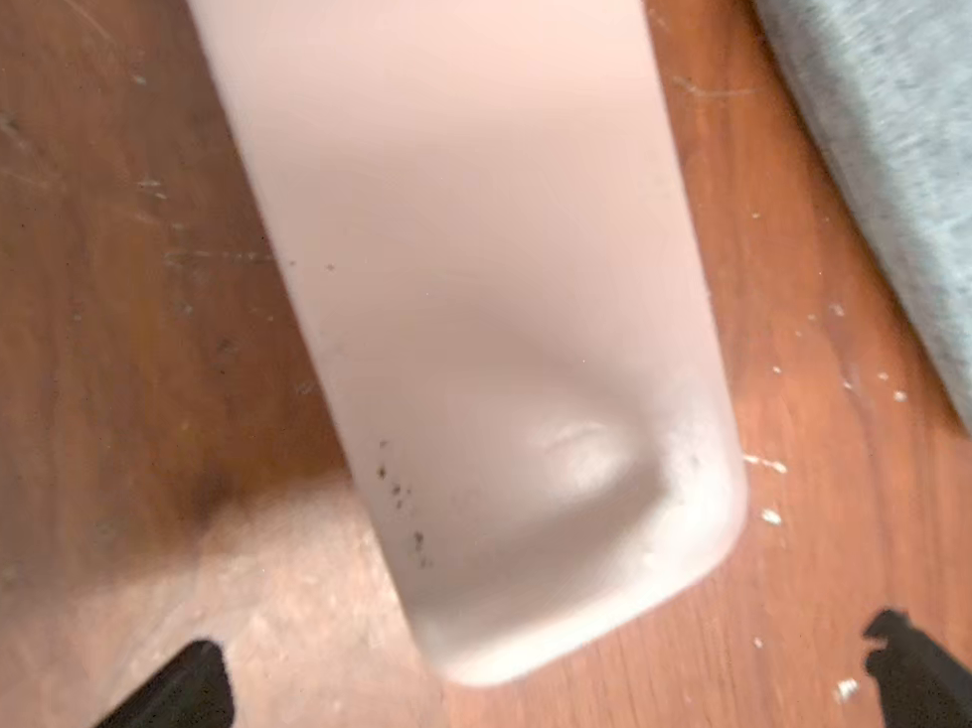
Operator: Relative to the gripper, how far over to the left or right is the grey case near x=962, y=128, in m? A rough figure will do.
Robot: 0.08 to the right
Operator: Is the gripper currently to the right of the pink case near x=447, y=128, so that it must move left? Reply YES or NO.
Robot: YES
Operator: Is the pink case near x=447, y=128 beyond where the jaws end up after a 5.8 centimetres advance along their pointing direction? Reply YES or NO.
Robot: NO
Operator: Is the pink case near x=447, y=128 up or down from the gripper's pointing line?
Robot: up
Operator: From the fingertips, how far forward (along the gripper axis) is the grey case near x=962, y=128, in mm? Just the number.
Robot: 72
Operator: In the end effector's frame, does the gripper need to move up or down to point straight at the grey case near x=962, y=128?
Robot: up
